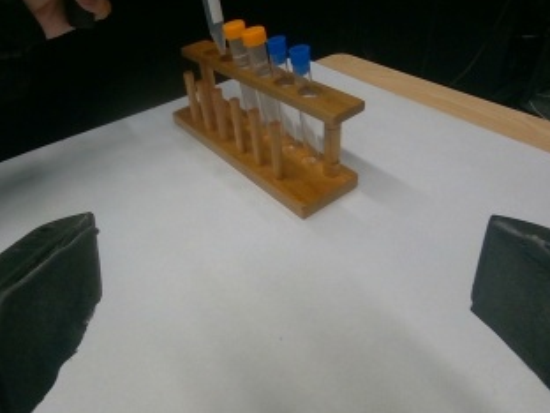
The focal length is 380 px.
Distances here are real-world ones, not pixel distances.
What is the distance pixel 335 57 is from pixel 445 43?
957 mm

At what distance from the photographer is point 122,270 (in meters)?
0.297

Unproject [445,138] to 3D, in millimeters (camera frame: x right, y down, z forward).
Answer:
(176, -71, 412)

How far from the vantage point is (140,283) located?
287 mm

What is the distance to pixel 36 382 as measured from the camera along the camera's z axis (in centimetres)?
6.1

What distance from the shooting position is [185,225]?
33.3cm

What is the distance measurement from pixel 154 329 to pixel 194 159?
204 millimetres

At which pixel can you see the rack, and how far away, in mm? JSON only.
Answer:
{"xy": [314, 184], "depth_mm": 343}

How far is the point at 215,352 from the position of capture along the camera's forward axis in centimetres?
24.3

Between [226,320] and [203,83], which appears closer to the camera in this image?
[226,320]

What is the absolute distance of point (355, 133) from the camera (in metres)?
0.429

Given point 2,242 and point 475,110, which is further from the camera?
point 475,110

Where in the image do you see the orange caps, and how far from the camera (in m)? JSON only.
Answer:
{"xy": [247, 36], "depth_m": 0.335}

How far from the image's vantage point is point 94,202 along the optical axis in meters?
0.364

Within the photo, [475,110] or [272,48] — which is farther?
[475,110]

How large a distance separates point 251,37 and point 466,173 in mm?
231

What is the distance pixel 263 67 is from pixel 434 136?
0.197 meters

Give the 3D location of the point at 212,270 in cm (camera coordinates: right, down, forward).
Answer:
(-4.9, 5.0, 29.3)

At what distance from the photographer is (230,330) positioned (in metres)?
0.254
